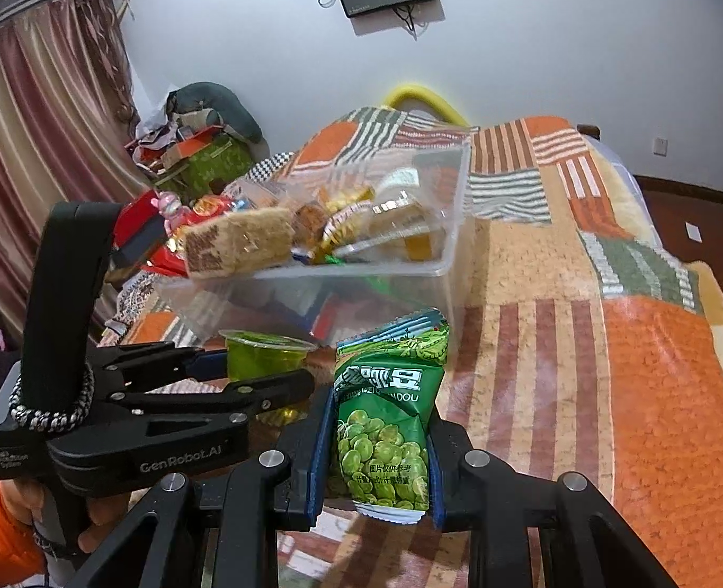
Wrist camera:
Query: Tell me the distance from the viewpoint to the spot at 196,67.
Result: 1.383 m
Query: Using depth, how far is the spot at 196,67 from the spot at 159,238?
Result: 1.168 m
Query: At what distance from the camera does the spot at 334,235 appear?
Result: 0.230 m
Query: Estimate how far the spot at 353,533 lies from the spot at 362,59 in the physical scene.
Result: 1.644 m
Query: depth of the spot at 497,185
Result: 0.471 m
Query: Does the spot at 353,533 fall at a range of less than 0.06 m from the camera?
Result: no
Query: The spot at 159,238 farther than the spot at 358,557 by?
Result: 0.959 m
